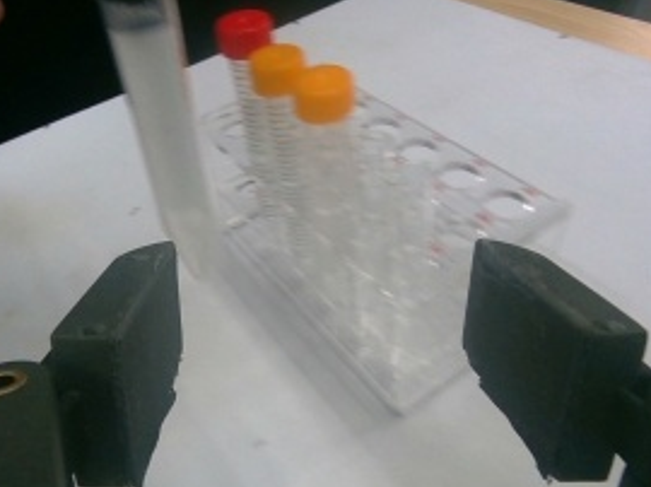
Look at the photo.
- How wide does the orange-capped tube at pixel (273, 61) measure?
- 2.0 cm wide.
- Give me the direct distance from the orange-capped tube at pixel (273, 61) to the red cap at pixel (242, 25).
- The distance is about 2.4 cm.
